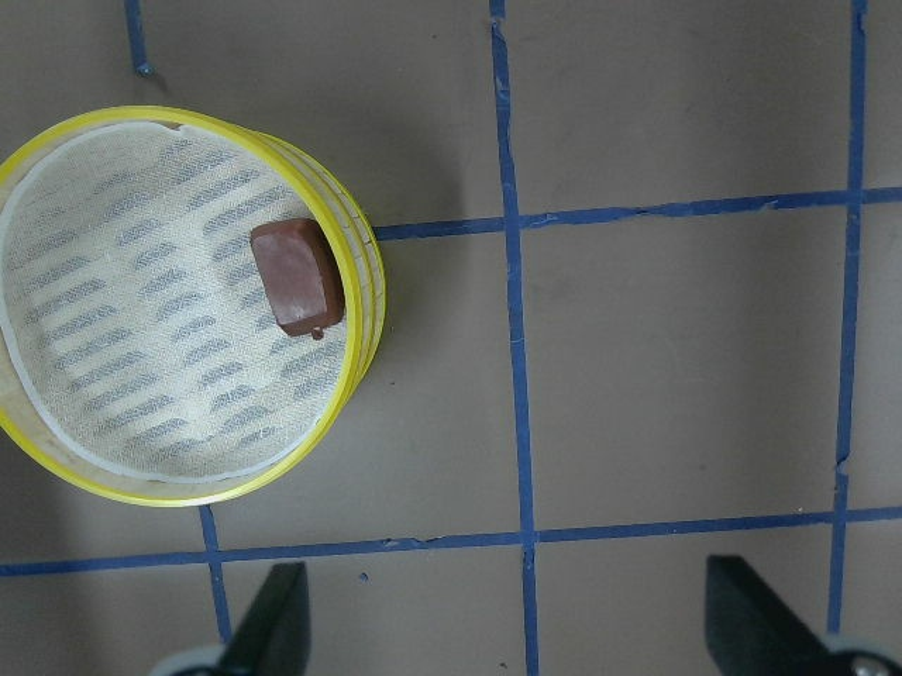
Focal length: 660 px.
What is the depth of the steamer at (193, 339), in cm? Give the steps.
True size ≈ 21.5 cm
Edges: (193, 111), (193, 504)
Apparent size = 504 - 111 = 393 px
Distance = focal length * true size / apparent size = 660 * 21.5 / 393 = 36.1 cm
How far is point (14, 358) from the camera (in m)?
0.39
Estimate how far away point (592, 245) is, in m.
0.46
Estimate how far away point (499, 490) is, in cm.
49.7
